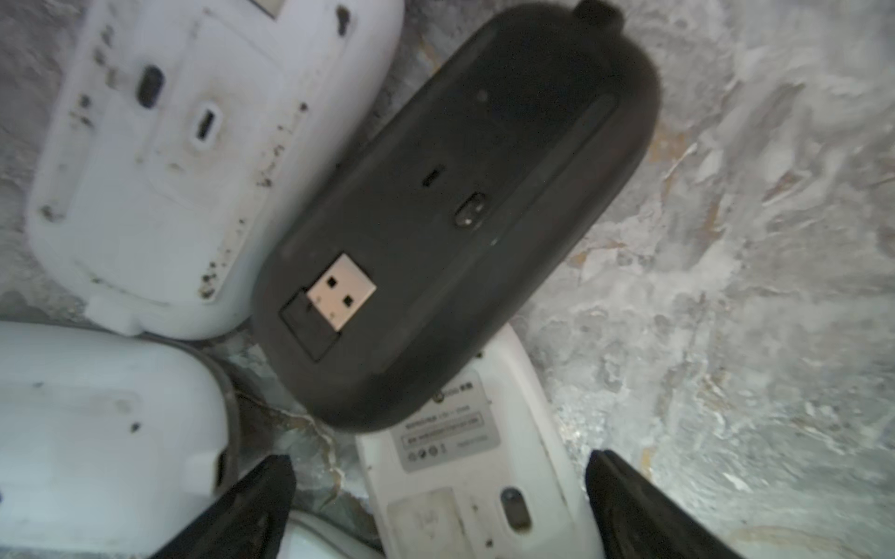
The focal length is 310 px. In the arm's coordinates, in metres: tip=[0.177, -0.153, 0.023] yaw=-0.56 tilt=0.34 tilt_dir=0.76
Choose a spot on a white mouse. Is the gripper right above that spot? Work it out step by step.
White mouse: at (475, 484)
Where the gripper would land: (440, 462)
Gap right in the picture ≈ 0.008 m
Gap up in the picture ≈ 0.005 m (measured in the arm's xy plane; from this camera angle, the point appears below the landing spot)
Picture right, in the arm's axes = (cos(yaw), sin(yaw)) = (cos(-0.56), sin(-0.56)) = (0.847, -0.531)
Picture up, in the arm's axes = (-sin(yaw), cos(yaw)) = (0.531, 0.847)
Move = gap right * picture right + gap up * picture up = 0.008 * (0.847, -0.531) + 0.005 * (0.531, 0.847) = (0.009, 0.000) m
Target = tip + move = (0.177, -0.153) + (0.009, 0.000) = (0.186, -0.153) m
Length of the move = sqrt(0.009^2 + 0.000^2) = 0.009 m
Lined up (within 0.02 m)? 0.009 < 0.02, so yes
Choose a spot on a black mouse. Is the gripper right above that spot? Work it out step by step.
Black mouse: at (459, 218)
Where the gripper would land: (440, 462)
Gap right in the picture ≈ 0.003 m
Gap up in the picture ≈ 0.068 m
Picture right, in the arm's axes = (cos(yaw), sin(yaw)) = (cos(-0.56), sin(-0.56)) = (0.847, -0.531)
Picture up, in the arm's axes = (-sin(yaw), cos(yaw)) = (0.531, 0.847)
Move = gap right * picture right + gap up * picture up = 0.003 * (0.847, -0.531) + 0.068 * (0.531, 0.847) = (0.039, 0.056) m
Target = tip + move = (0.177, -0.153) + (0.039, 0.056) = (0.216, -0.097) m
Length of the move = sqrt(0.039^2 + 0.056^2) = 0.068 m
Lined up (within 0.02 m)? 0.068 >= 0.02, so no
